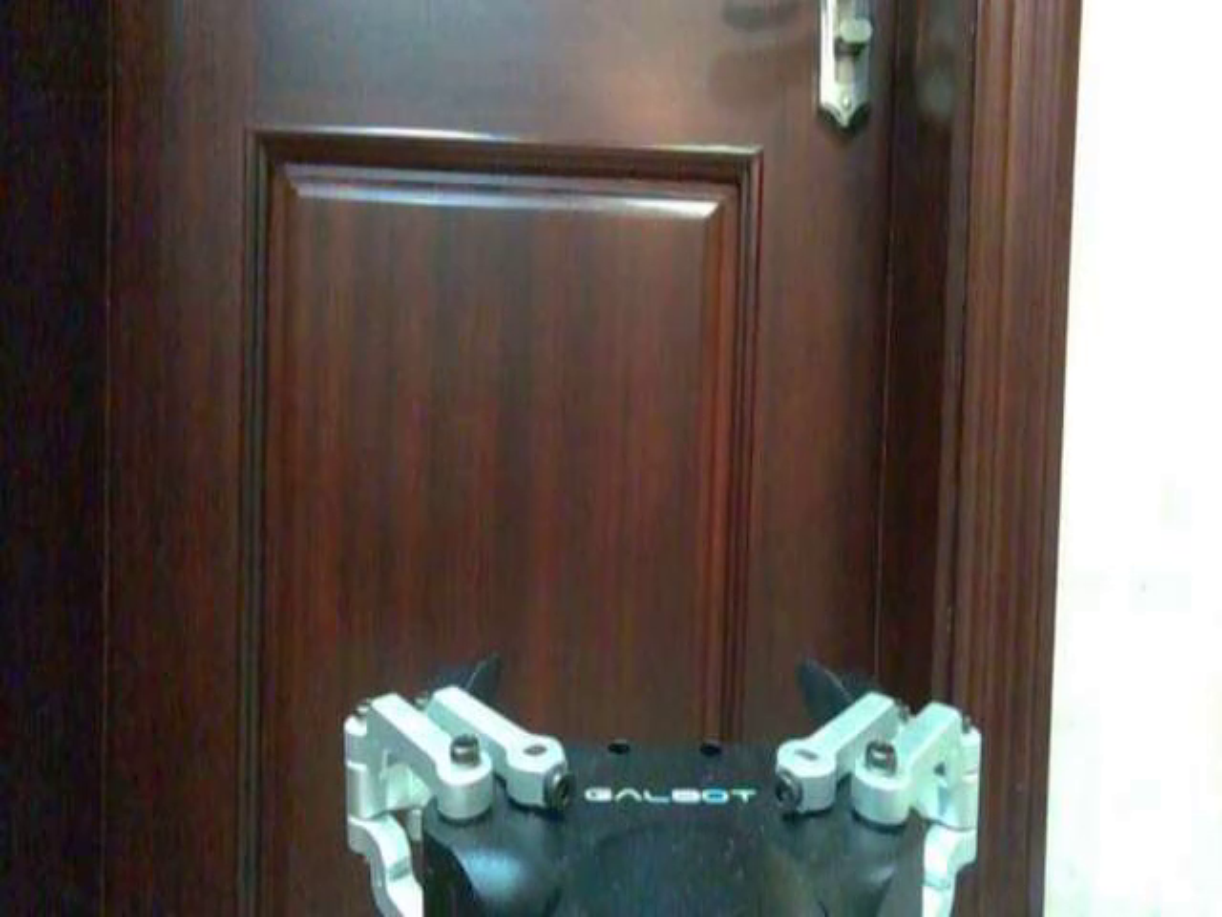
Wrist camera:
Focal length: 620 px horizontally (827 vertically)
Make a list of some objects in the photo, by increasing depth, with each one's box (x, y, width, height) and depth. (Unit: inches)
silver door handle: [817, 0, 57, 130], 20.4 in
brown wooden door: [105, 0, 789, 913], 21.0 in

